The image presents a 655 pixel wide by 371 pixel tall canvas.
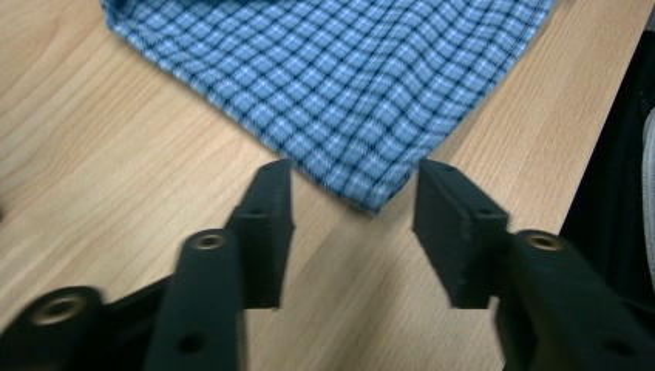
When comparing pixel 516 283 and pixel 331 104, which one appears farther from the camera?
pixel 331 104

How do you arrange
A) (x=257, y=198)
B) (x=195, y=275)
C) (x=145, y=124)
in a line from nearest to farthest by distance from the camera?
(x=195, y=275)
(x=257, y=198)
(x=145, y=124)

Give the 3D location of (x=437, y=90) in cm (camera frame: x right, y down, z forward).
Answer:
(5.1, -4.4, 15.5)

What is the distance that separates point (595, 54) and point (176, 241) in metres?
0.216

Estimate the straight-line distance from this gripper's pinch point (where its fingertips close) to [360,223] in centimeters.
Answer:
2.4

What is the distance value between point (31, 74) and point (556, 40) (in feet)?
0.861

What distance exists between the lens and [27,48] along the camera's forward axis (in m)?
0.167

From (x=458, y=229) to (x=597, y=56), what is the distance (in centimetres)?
15.9

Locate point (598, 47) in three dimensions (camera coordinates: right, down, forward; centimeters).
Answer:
(13.9, -7.1, 17.1)

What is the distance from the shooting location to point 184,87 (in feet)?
0.521

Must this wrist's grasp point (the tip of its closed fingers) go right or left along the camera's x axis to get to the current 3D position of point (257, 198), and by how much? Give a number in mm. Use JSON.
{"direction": "left", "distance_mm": 27}

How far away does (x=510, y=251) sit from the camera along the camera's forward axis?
7.1 centimetres

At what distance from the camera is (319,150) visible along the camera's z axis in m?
0.142

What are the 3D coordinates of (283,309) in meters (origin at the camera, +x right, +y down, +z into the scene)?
(-0.016, 0.044, 0.118)

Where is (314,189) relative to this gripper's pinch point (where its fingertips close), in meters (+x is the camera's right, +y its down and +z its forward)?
(-0.015, -0.001, 0.026)

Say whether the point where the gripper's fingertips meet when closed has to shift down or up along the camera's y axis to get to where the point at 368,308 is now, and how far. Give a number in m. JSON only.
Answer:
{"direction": "down", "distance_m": 0.041}

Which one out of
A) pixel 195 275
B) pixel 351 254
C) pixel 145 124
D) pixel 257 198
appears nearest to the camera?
pixel 195 275

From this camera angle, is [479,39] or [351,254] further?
[479,39]

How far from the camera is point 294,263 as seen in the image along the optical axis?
0.125 meters

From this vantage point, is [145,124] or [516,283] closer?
[516,283]

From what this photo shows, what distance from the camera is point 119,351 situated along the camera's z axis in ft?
0.199

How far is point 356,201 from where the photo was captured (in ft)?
0.435

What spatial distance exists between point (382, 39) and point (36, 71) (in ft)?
0.555

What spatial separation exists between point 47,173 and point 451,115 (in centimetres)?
17.5

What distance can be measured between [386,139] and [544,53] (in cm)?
9.9

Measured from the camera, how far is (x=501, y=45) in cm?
16.4

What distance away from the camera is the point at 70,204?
134mm
